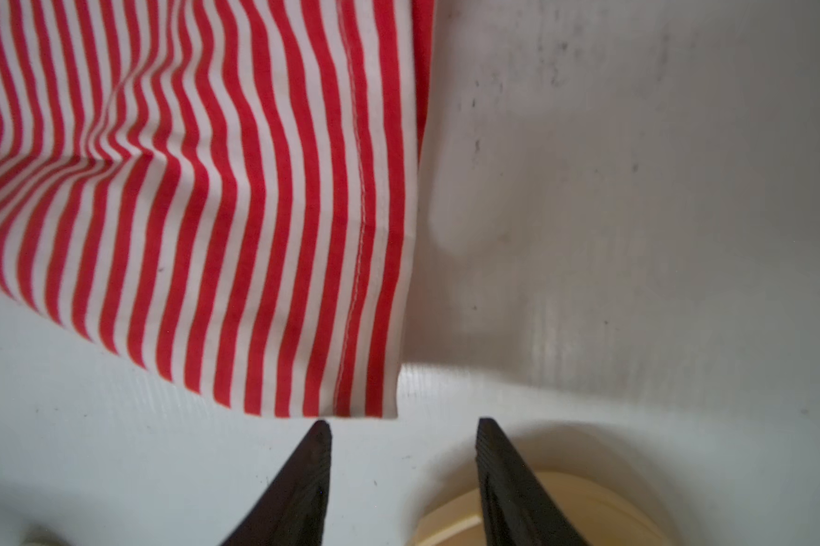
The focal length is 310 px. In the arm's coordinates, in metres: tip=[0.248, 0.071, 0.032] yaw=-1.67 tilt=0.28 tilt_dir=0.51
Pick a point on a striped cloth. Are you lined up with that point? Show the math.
Striped cloth: pixel (183, 155)
Going straight down, the gripper lands at: (409, 387)
Gap right in the image ≈ -0.072 m
Gap up in the image ≈ 0.078 m
Image right, in the arm's axes = (cos(yaw), sin(yaw)) = (cos(-1.67), sin(-1.67)) = (-0.099, -0.995)
Image up, in the arm's axes = (-sin(yaw), cos(yaw)) = (0.995, -0.099)
Move = gap right × image right + gap up × image up = -0.072 × (-0.099, -0.995) + 0.078 × (0.995, -0.099) = (0.085, 0.064) m
Target = tip + move = (0.248, 0.071) + (0.085, 0.064) = (0.333, 0.135) m
Distance to move = √(0.085² + 0.064²) = 0.106 m
Lined up (within 0.02 m)? 0.106 ≥ 0.02, so no
